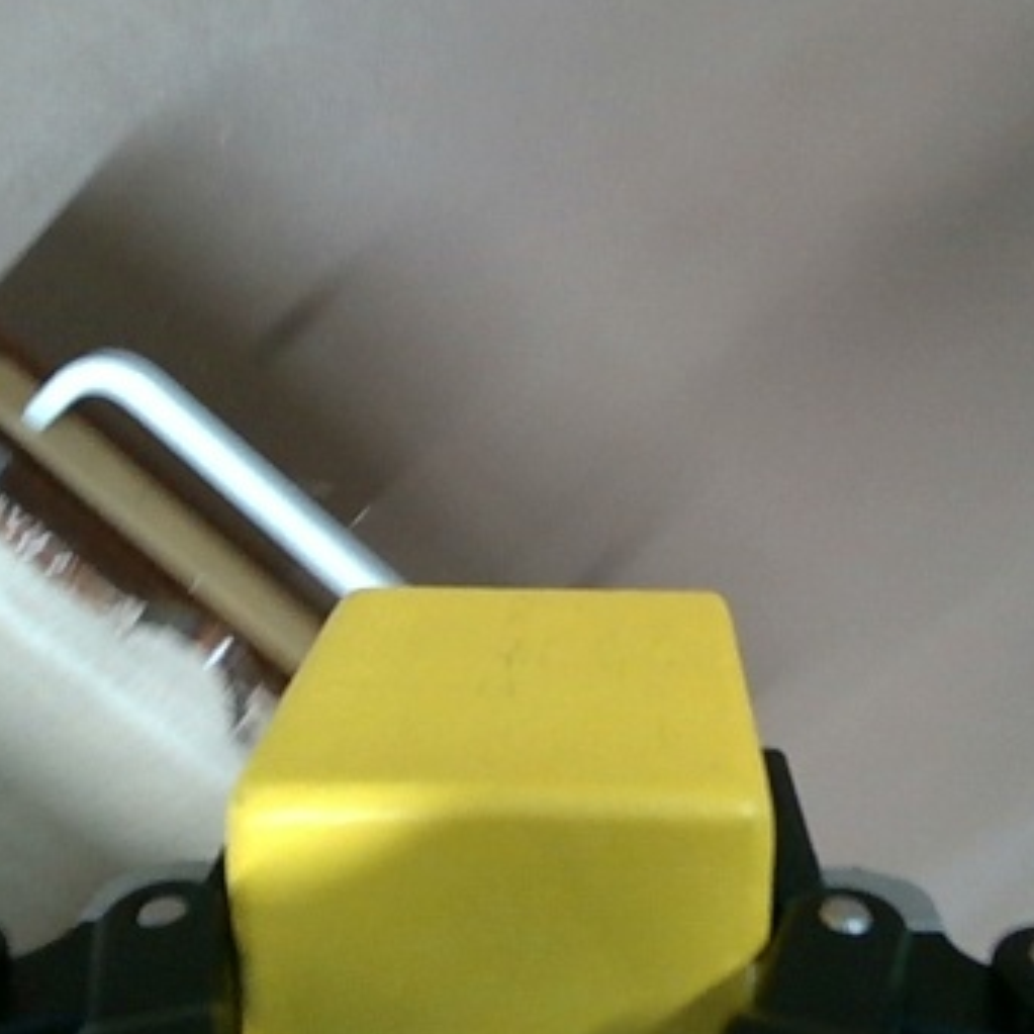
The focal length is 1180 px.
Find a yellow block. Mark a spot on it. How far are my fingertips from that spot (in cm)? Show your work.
Where the fingertips would meet: at (542, 814), depth ≈ 16.4 cm
Yellow block: at (501, 820), depth ≈ 10.9 cm
Forward = object depth - fingertip depth = 10.9 - 16.4 = -5.5 cm
Right of the fingertips ≈ 0.0 cm
Down from the fingertips ≈ -1.9 cm
Straight-line distance = √(forward² + right² + down²) = √((-5.5)² + 0.0² + (-1.9)²) = 5.8 cm
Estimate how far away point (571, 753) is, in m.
0.12
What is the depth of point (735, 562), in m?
0.52
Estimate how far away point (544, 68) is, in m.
0.46
